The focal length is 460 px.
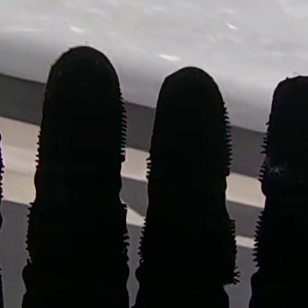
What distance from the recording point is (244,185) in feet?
2.129

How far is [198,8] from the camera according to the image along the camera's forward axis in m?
0.284

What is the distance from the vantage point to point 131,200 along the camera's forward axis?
0.620 meters

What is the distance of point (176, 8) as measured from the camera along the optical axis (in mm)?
290

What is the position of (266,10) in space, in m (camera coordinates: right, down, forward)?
(0.069, -0.088, 0.270)

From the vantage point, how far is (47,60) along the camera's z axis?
0.479m

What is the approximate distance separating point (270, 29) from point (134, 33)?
0.353 feet

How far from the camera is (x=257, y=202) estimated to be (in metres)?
0.654

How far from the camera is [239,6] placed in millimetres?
274

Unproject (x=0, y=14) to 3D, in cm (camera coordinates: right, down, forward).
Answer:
(-12.3, -11.2, 36.2)

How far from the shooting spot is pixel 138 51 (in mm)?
393

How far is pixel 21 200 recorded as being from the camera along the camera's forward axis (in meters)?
0.584

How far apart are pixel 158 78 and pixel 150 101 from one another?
11.8 centimetres

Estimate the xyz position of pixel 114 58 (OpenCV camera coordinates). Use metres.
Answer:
(-0.037, -0.091, 0.430)
